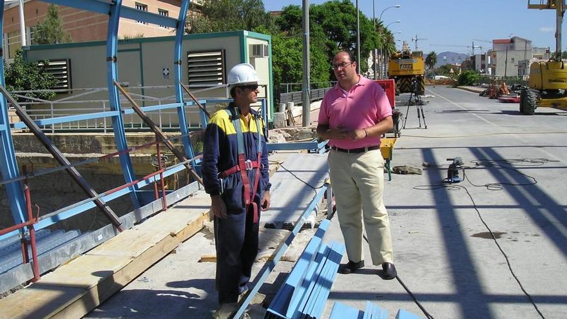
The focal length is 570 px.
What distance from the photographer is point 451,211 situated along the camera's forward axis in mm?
7832

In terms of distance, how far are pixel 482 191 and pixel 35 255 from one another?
6687 mm

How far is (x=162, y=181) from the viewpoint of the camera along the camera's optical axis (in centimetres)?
739

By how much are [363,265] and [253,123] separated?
6.39 ft

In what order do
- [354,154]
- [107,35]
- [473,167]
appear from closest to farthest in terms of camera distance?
[354,154] < [107,35] < [473,167]

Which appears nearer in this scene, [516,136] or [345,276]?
[345,276]

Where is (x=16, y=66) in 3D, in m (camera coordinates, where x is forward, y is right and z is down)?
(19.75, -9.27, -3.24)

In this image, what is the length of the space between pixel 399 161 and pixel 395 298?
768cm

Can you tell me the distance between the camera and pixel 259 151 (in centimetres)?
444

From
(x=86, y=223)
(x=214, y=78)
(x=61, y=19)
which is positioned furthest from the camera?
(x=61, y=19)

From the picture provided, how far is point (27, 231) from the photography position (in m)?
5.30

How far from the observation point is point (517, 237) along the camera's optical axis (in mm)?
6496

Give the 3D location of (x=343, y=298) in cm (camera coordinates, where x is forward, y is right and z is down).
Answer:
(485, 51, 119)

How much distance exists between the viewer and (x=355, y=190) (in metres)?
5.05

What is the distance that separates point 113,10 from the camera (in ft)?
22.7

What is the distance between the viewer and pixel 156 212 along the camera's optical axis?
7.38 m

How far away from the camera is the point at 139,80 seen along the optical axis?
18922mm

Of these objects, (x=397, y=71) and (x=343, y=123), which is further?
(x=397, y=71)

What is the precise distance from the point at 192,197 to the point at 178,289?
124 inches

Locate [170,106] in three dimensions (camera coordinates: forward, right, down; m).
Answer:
(8.37, -1.66, -0.79)

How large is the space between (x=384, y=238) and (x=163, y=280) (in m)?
2.13

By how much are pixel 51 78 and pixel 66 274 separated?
53.2 ft

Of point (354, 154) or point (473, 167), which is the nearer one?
point (354, 154)
